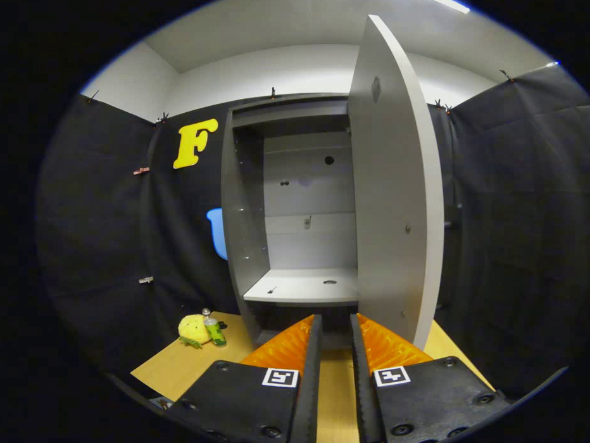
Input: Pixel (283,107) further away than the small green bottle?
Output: No.
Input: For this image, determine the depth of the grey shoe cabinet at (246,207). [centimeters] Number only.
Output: 60.7
